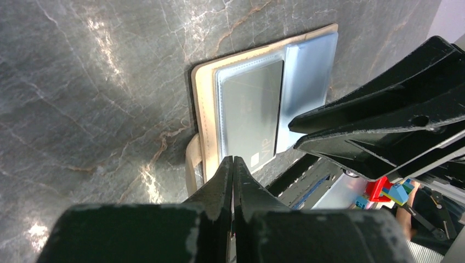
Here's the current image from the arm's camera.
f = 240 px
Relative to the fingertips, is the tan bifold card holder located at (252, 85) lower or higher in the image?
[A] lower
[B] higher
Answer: [B] higher
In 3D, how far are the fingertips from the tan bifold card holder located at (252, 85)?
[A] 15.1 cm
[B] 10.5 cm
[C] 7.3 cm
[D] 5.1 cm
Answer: [D] 5.1 cm
